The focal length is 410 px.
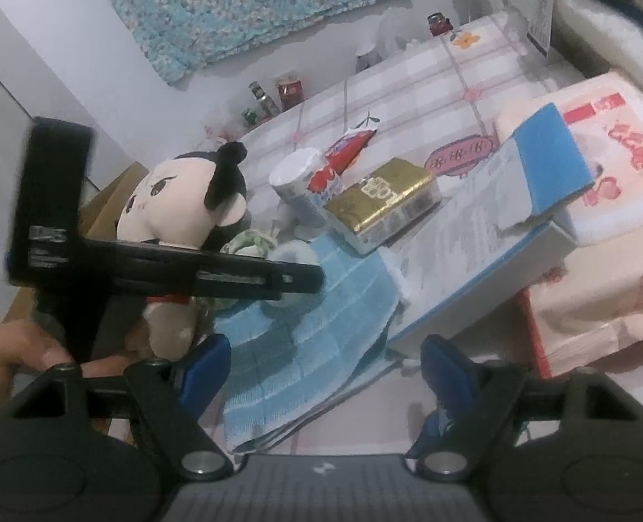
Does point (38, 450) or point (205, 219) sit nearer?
point (38, 450)

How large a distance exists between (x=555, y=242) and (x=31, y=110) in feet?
6.34

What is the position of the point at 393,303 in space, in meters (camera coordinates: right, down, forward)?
(0.043, 0.026, 0.246)

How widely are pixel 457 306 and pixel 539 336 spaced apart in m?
0.04

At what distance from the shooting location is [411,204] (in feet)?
0.96

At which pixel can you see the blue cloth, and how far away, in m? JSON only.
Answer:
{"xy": [318, 326], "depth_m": 0.279}

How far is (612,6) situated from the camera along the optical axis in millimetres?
211

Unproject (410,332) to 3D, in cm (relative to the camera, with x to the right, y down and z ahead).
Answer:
(4.8, 3.9, 21.8)

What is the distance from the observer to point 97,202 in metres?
0.61

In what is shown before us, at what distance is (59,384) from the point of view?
7.6cm

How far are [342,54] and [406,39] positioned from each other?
32.0 centimetres

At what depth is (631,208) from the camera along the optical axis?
0.16 metres

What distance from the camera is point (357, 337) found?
0.26 metres

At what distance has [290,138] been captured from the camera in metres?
0.54

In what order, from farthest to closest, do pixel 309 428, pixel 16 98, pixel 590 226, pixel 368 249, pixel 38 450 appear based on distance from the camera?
pixel 16 98
pixel 368 249
pixel 309 428
pixel 590 226
pixel 38 450

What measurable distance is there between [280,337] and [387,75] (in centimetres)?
37.7

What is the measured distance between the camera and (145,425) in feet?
0.23

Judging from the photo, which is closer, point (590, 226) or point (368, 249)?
point (590, 226)

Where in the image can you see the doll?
(176,206)
